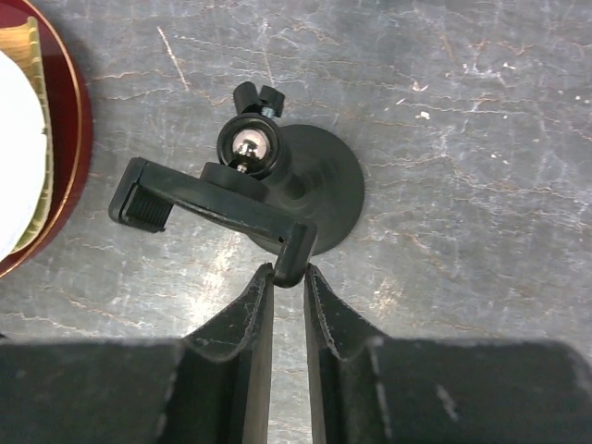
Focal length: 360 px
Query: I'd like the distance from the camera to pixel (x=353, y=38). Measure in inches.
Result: about 12.2 inches
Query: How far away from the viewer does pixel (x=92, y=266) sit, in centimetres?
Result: about 33.9 centimetres
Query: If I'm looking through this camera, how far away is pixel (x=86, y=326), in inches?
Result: about 13.3 inches
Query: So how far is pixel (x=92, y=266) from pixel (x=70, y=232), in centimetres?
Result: about 4.0 centimetres
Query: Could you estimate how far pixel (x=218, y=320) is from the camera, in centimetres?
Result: about 9.0 centimetres
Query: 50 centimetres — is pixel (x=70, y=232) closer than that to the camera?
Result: yes
